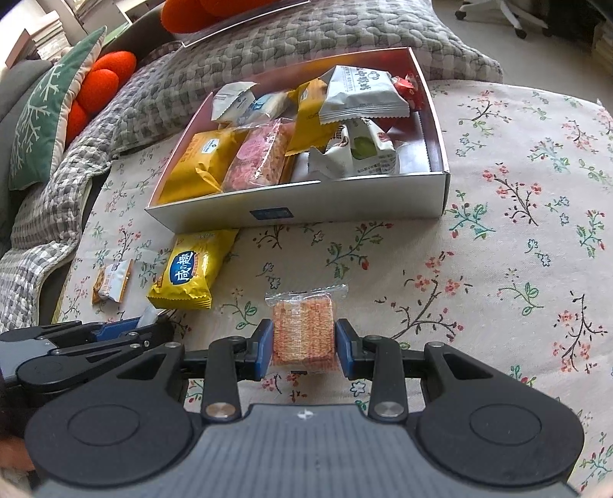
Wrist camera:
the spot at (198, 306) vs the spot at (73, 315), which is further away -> the spot at (73, 315)
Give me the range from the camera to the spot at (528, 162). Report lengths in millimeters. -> approximately 178 mm
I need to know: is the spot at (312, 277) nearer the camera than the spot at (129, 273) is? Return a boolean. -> true
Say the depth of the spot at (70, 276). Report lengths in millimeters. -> approximately 315 mm
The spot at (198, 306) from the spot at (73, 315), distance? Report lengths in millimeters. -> approximately 244 mm
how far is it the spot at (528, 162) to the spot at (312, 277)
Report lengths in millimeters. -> approximately 212 mm
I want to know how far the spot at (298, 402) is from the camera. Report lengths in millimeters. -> approximately 163 mm
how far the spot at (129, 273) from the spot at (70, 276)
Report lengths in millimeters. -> approximately 164 mm
